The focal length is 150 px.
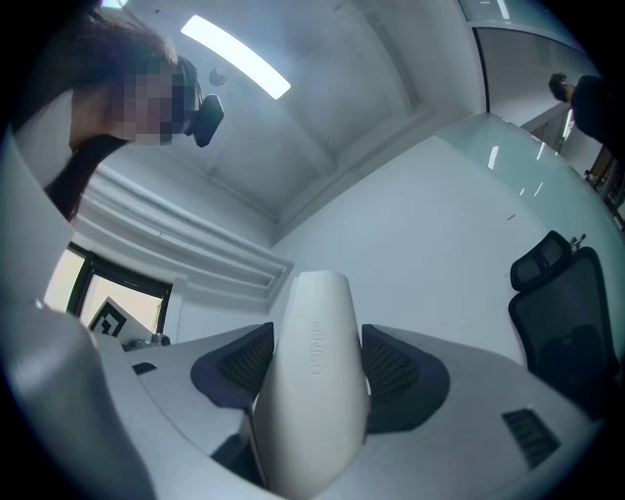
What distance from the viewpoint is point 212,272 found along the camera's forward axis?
1547 mm

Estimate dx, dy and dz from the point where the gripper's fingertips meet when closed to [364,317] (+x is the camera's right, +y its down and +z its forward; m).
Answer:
(0.389, 0.447, 0.920)

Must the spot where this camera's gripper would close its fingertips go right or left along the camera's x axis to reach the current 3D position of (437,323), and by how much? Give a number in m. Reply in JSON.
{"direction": "right", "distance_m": 0.764}

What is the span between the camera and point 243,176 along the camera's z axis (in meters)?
2.19

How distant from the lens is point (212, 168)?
192.7cm

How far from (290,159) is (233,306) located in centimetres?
228.6

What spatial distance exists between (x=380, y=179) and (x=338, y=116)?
1.36m

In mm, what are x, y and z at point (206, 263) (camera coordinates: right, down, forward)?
(-1257, 140, 1515)

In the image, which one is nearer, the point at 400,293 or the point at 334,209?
the point at 400,293

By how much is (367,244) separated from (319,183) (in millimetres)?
1636

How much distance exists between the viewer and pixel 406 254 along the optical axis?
1.00 metres

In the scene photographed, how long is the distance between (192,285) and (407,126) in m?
3.58

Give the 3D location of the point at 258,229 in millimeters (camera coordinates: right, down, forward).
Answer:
(-931, -357, 2386)

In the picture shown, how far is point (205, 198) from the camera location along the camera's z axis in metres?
1.81

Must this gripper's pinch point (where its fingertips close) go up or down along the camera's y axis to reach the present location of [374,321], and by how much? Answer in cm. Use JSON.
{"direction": "down", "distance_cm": 45.5}

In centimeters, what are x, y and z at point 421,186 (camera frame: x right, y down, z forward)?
(96.9, -58.9, 110.1)

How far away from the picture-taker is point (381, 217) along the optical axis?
4.158 feet

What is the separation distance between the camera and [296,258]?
1.83 metres

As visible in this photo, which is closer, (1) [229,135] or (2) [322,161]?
(1) [229,135]

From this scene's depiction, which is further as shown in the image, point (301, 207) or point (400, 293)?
point (301, 207)

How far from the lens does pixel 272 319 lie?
5.628 feet

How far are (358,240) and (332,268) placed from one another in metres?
0.36

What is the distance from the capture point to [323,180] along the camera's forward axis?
2.37 m

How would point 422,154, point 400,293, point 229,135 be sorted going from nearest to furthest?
point 400,293, point 422,154, point 229,135

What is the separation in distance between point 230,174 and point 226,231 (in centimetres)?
151.8

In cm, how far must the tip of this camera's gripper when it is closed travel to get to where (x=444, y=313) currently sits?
105.3

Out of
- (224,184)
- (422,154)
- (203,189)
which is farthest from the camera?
(224,184)
